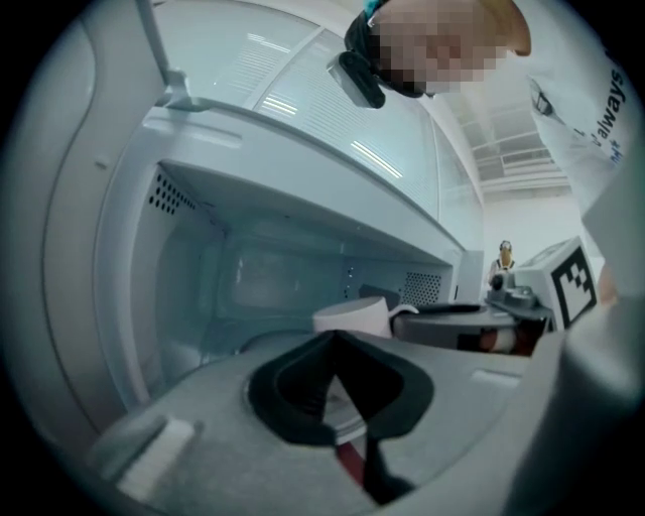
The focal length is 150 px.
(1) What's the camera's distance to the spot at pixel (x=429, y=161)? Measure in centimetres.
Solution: 78.8 cm
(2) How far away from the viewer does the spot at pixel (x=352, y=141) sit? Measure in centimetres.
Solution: 50.5 cm
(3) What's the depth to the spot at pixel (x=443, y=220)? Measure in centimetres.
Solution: 87.3 cm
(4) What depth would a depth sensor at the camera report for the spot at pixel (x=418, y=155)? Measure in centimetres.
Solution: 72.5 cm
